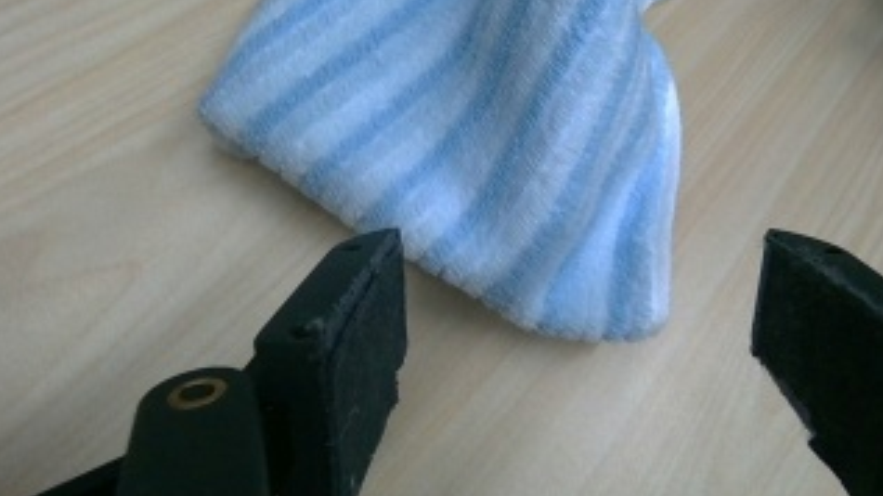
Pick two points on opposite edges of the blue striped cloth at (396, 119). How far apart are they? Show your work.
Real size ≈ 13.7 cm
Opposite edges: (204, 119), (678, 119)
Size in pixels = 678 - 204 = 474 px
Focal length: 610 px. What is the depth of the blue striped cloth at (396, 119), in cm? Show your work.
Depth = focal length · real size / size in pixels = 610 · 13.7 / 474 = 17.6 cm
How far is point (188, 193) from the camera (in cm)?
16.6
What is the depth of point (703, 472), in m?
0.186
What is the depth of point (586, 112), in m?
0.151
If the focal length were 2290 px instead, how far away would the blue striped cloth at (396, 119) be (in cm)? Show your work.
Depth = focal length · real size / size in pixels = 2290 · 13.7 / 474 = 66.2 cm
